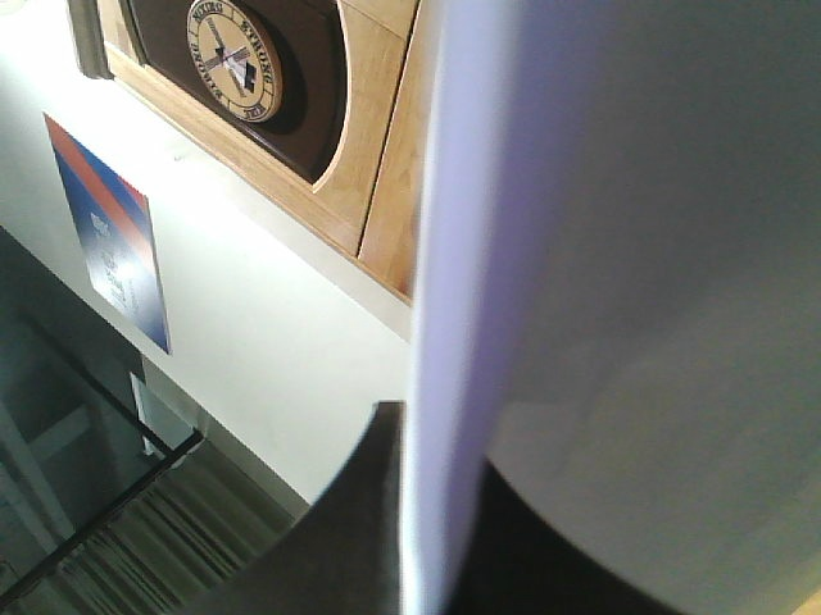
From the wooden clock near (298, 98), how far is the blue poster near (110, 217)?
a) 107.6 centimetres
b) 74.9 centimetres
b
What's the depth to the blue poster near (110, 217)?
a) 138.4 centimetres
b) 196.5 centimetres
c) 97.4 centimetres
a
